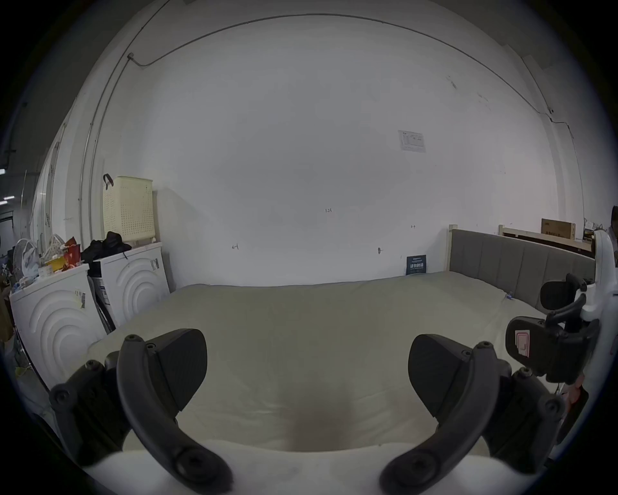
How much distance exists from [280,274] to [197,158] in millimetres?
1057

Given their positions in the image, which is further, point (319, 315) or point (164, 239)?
point (164, 239)

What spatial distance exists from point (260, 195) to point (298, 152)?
37.3cm

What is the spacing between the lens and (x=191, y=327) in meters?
0.635

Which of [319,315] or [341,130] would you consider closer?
[319,315]

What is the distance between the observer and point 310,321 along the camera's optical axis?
713 mm

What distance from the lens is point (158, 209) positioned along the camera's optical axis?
1123mm

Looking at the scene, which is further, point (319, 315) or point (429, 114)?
point (429, 114)

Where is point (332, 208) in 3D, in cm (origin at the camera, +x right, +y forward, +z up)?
(14.5, 114.0, 25.3)

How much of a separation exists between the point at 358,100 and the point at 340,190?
0.730 metres

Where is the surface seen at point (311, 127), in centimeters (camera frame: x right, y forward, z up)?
(1.2, 105.1, 80.8)

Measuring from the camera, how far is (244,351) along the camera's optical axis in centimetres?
52.6

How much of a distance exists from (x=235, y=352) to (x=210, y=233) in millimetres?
910

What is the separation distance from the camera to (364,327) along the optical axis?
2.088 ft

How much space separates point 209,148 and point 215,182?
0.280 metres

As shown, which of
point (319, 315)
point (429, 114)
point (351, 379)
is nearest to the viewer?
point (351, 379)

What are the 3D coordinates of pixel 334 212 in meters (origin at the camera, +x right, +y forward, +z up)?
(0.161, 1.143, 0.231)

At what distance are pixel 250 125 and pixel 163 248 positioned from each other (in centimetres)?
115.9

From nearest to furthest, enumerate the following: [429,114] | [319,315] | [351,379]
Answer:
[351,379], [319,315], [429,114]

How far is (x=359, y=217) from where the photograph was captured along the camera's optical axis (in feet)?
3.769

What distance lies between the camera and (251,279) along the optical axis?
1.212 meters

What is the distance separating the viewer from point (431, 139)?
104.8 cm

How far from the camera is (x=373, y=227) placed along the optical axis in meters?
1.160
